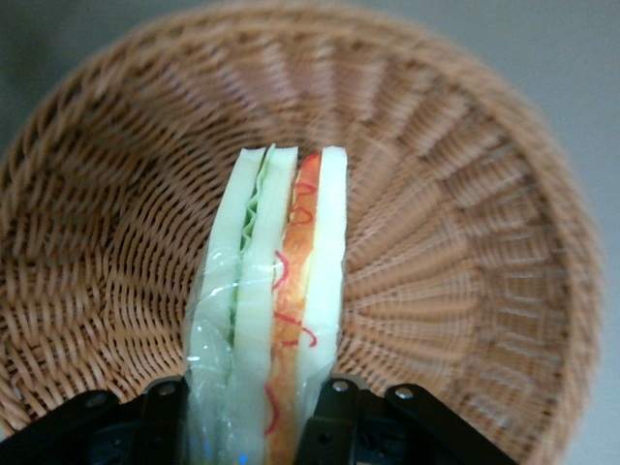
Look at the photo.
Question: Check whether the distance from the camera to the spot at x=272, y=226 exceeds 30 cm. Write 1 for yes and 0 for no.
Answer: 0

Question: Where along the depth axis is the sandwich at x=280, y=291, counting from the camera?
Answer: ~12.9 cm.

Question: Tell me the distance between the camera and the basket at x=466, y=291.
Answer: ~21.1 cm.

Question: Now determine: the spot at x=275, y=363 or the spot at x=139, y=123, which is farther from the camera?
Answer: The spot at x=139, y=123.

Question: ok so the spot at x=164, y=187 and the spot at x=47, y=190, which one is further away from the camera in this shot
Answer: The spot at x=164, y=187.

